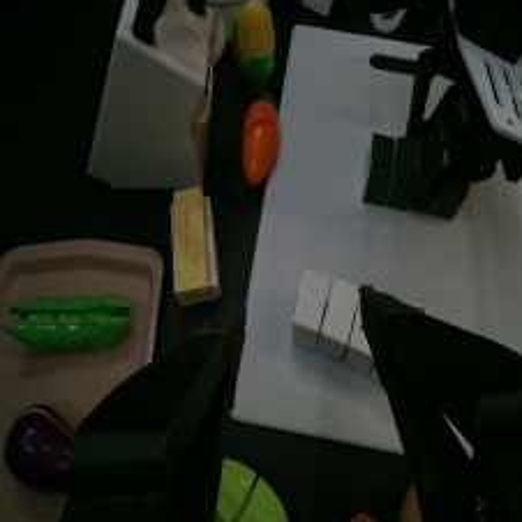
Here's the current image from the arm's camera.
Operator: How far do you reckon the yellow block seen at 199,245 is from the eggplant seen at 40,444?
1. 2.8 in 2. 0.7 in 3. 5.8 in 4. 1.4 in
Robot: 3
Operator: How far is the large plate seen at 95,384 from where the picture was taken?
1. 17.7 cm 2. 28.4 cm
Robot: 2
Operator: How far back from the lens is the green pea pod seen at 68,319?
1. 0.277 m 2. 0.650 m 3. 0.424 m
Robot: 1
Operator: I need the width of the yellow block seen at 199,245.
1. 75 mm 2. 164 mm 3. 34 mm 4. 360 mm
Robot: 3
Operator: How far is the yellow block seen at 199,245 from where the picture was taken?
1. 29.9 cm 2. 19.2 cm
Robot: 1
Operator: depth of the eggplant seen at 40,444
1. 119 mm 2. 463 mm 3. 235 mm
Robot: 3
